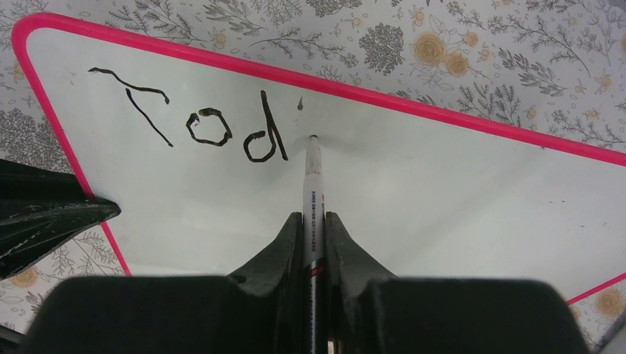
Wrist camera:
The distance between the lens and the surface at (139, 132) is 187mm.
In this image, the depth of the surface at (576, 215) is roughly 201mm.
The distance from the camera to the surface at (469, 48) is 401mm.
